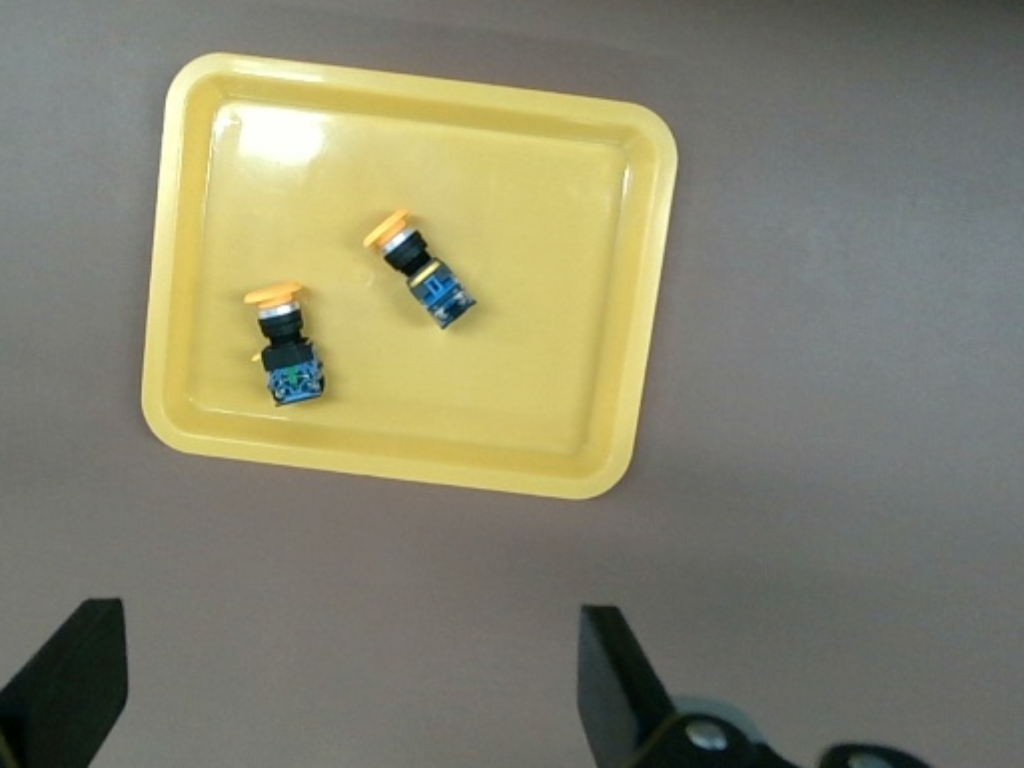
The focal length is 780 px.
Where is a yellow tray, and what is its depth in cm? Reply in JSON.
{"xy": [535, 192], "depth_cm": 52.9}
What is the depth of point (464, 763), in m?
0.577
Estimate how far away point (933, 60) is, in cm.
51.7
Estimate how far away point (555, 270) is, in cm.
53.5
